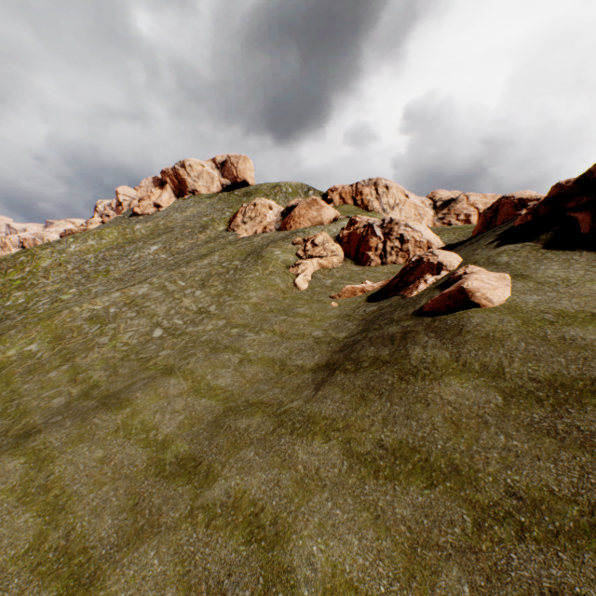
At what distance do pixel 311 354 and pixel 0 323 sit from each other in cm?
3686

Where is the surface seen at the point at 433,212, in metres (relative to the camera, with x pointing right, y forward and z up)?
(28.55, 62.78, 17.95)

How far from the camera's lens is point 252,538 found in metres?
6.97

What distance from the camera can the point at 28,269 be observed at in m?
46.4

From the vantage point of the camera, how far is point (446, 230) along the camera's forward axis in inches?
1870

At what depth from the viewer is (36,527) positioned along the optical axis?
845cm

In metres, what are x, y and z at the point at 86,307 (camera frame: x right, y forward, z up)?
(-19.76, 27.80, -0.91)

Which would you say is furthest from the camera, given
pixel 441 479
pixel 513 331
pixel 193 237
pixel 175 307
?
pixel 193 237

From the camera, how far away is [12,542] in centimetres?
813

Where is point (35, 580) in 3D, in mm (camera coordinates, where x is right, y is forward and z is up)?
(-6319, 7184, -6813)

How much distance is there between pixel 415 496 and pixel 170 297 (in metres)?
26.9

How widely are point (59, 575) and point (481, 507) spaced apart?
32.8 feet

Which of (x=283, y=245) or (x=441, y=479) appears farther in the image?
(x=283, y=245)

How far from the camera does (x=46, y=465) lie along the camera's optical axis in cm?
1062

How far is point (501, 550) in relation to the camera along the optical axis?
18.4 ft

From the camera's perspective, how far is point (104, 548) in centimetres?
762

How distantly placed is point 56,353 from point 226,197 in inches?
2412

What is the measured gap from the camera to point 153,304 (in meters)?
27.8

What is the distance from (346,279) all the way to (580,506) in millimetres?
24615

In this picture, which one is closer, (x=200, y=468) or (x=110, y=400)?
(x=200, y=468)

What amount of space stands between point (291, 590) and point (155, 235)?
62280 millimetres

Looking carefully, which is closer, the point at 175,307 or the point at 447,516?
the point at 447,516

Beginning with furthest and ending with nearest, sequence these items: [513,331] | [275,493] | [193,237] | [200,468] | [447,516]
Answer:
[193,237], [513,331], [200,468], [275,493], [447,516]
